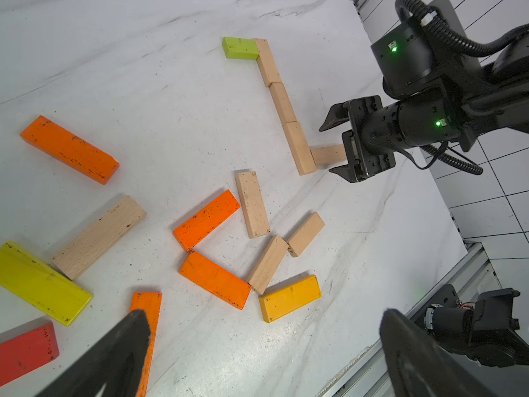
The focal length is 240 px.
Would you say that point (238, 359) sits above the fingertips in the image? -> No.
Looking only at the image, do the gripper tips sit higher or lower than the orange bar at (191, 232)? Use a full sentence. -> The gripper tips are lower in the image.
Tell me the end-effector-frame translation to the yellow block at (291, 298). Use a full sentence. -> The TCP reaches the yellow block at (291, 298) after a tool-frame translation of 0.047 metres to the right, 0.187 metres down and 0.162 metres forward.
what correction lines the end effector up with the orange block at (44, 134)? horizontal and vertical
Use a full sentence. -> To face the orange block at (44, 134) head-on, the hand should translate 0.227 metres to the left and 0.016 metres up.
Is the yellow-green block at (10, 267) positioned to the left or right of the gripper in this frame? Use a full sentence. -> Horizontally, the yellow-green block at (10, 267) is offset from the gripper to the left.
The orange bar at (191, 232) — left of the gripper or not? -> yes
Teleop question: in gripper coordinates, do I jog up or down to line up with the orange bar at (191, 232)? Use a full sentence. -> In the gripper frame, pointing straight at the orange bar at (191, 232) requires the gripper to move down.
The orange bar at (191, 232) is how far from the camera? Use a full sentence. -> In camera coordinates, the orange bar at (191, 232) has a depth of 0.293 metres.
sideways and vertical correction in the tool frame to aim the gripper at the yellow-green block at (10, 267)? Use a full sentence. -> The alignment correction needed for the yellow-green block at (10, 267) in gripper coordinates is 0.222 metres to the left and 0.072 metres down.
